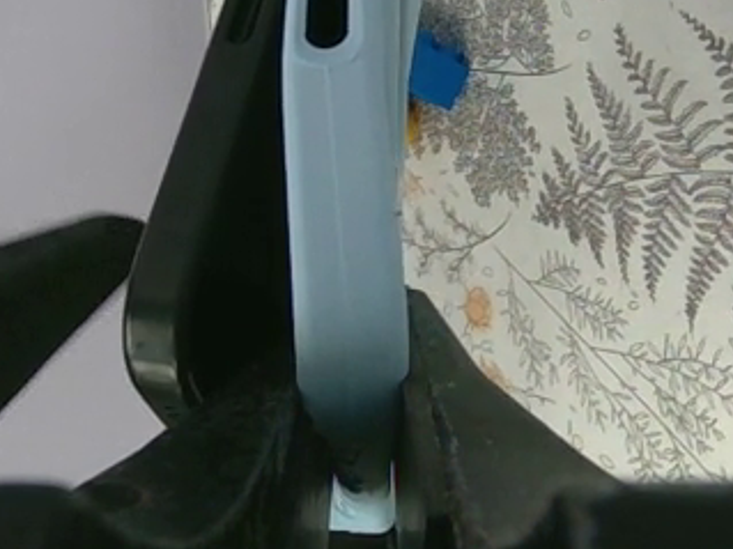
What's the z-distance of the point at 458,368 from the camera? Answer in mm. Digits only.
111
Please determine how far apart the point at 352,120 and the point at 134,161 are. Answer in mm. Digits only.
669
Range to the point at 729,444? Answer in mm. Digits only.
323
